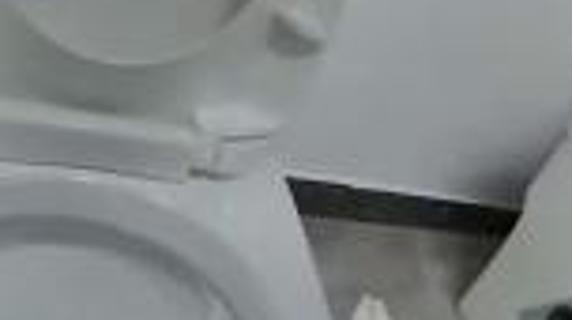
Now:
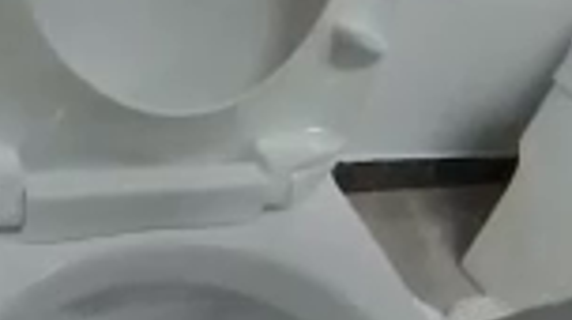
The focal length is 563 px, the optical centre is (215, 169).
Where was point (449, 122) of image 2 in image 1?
[463, 164]
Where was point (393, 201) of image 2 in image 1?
[400, 237]
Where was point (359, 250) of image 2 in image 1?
[282, 233]
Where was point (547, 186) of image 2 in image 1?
[548, 243]
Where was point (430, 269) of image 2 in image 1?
[425, 307]
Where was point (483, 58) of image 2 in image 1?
[504, 103]
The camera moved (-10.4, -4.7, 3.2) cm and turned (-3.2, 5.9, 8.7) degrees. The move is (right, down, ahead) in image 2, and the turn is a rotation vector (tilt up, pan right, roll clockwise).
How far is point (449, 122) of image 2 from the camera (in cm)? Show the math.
In image 1: (463, 164)
Lens distortion: too large to triangulate
Estimated depth ≈ 116.9 cm
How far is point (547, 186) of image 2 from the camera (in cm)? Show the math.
In image 1: (548, 243)
Lens distortion: too large to triangulate
Estimated depth ≈ 90.5 cm
